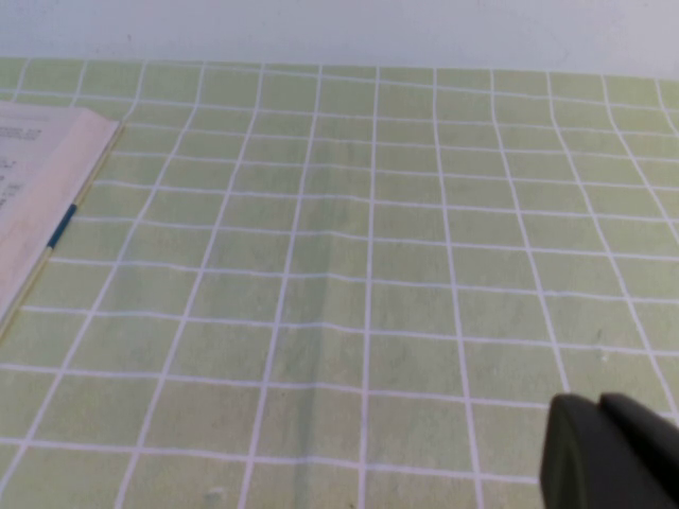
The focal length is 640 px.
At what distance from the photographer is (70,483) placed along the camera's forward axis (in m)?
0.271

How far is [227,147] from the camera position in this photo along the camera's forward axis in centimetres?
47.2

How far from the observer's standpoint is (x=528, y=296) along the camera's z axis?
0.367 m

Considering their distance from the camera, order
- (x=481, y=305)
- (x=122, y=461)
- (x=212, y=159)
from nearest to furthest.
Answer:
(x=122, y=461)
(x=481, y=305)
(x=212, y=159)

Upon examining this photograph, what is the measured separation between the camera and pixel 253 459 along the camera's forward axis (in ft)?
0.924

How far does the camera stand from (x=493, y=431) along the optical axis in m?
0.298

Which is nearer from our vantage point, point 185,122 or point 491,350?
point 491,350

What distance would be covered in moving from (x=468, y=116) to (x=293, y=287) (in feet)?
0.801

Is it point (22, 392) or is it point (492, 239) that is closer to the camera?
point (22, 392)

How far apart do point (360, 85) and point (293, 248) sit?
21.2 cm

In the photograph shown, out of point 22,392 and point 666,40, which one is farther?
point 666,40

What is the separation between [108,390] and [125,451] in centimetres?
3.6

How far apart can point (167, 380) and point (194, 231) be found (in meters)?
0.116

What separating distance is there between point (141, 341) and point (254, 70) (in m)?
0.302

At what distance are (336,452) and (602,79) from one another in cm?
43.4

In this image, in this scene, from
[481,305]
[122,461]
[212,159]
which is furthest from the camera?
[212,159]

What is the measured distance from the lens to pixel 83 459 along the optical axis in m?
0.279

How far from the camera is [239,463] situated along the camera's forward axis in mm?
280

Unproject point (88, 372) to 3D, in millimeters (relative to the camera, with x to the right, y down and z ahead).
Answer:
(-121, 51, 314)

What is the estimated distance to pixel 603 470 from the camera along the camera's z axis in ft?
0.290

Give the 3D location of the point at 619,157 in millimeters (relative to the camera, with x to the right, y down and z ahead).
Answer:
(210, -83, 484)

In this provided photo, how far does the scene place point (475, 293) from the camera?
36.7 centimetres

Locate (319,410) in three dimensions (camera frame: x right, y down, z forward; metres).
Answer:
(-0.008, 0.067, 0.302)
